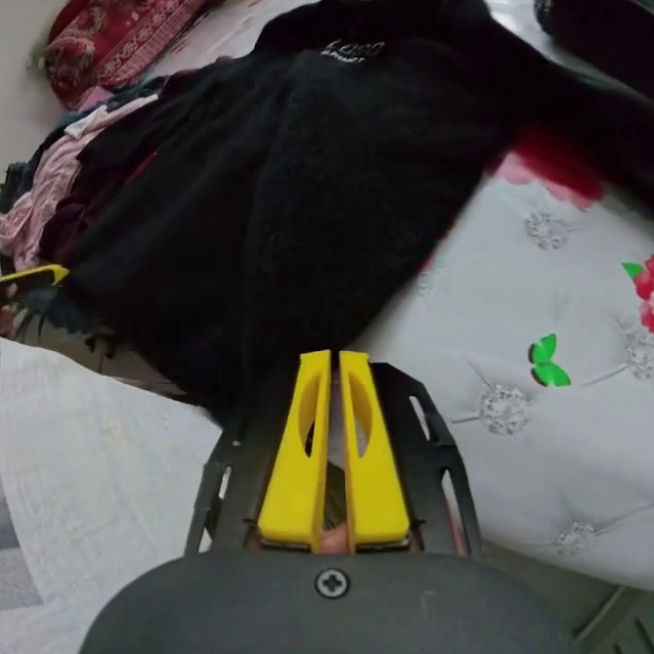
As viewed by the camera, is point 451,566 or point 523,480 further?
point 523,480

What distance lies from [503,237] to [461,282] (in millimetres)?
60

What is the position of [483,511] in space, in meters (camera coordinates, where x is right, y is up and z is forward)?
(0.125, -0.140, 0.177)

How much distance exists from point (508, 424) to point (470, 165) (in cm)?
24.4

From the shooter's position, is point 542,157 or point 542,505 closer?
point 542,505

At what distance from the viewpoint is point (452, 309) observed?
0.232 meters

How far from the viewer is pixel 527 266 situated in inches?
8.37

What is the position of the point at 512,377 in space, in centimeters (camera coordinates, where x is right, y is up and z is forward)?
(14.6, -3.6, 19.7)

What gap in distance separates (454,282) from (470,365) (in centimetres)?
7.2

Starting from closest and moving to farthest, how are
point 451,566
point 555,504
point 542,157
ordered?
point 451,566, point 555,504, point 542,157

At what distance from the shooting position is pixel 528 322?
20.3 centimetres

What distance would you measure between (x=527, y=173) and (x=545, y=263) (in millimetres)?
100

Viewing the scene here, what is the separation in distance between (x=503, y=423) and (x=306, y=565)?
206 millimetres

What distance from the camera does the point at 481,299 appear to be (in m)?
0.224

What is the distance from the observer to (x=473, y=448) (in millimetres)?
195

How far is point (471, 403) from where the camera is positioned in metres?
0.205

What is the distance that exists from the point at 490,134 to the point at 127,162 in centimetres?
83.6

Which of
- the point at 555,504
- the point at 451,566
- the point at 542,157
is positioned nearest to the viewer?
the point at 451,566

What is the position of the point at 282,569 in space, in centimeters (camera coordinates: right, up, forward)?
(-0.8, -4.5, 4.1)

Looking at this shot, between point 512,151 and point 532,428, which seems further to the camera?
point 512,151

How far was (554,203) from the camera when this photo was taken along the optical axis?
0.210 m

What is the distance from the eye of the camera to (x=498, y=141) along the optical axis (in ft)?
0.783

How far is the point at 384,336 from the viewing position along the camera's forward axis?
0.822 ft
